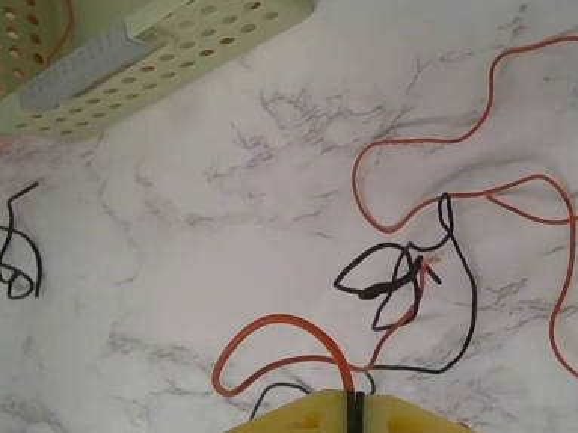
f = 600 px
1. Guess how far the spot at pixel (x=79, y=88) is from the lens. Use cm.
About 30.3 cm
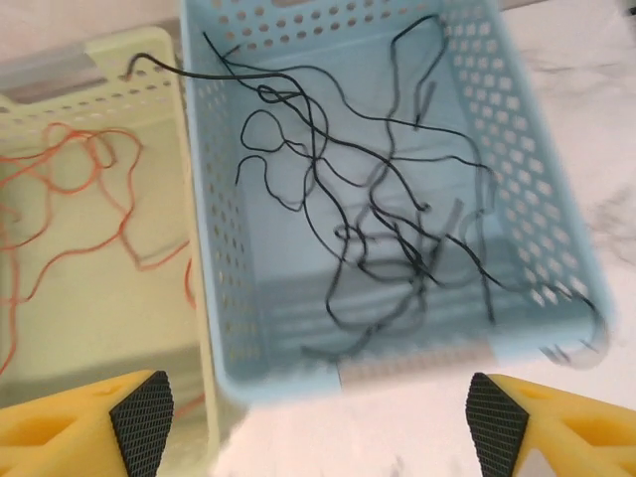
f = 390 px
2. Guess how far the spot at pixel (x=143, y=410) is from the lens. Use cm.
About 8.3 cm
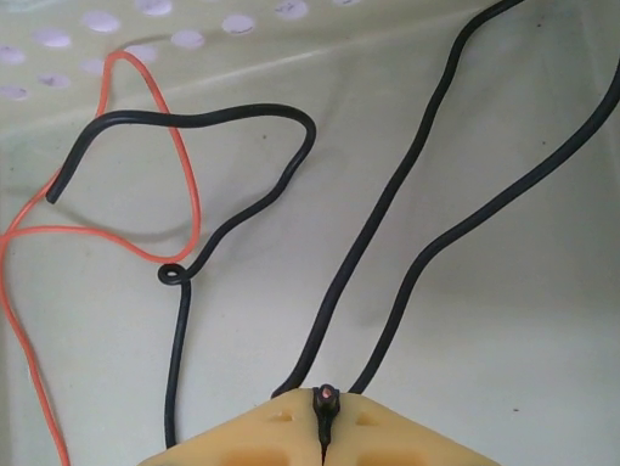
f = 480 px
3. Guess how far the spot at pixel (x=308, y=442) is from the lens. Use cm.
About 7.1 cm
